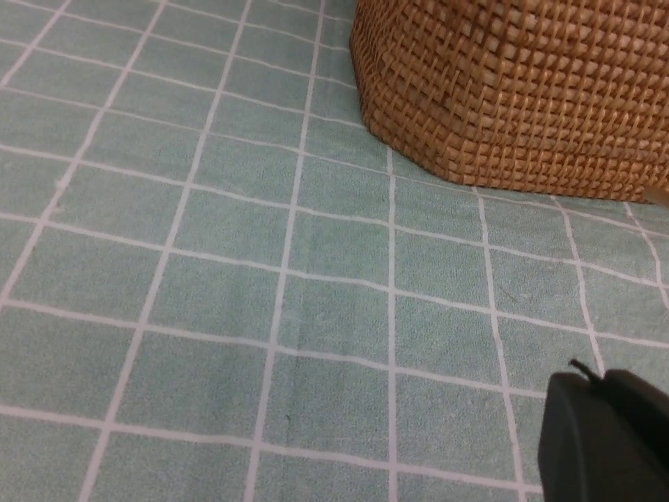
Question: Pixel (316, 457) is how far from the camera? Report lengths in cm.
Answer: 20.6 centimeters.

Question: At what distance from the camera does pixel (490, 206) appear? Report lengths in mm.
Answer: 322 millimeters.

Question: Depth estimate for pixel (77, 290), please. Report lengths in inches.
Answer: 9.0 inches.

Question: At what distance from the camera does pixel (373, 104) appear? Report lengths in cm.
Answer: 33.7 centimeters.

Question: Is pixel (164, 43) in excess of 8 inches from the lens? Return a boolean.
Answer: True

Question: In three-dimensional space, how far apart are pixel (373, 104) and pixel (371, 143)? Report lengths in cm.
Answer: 2.1 centimeters.

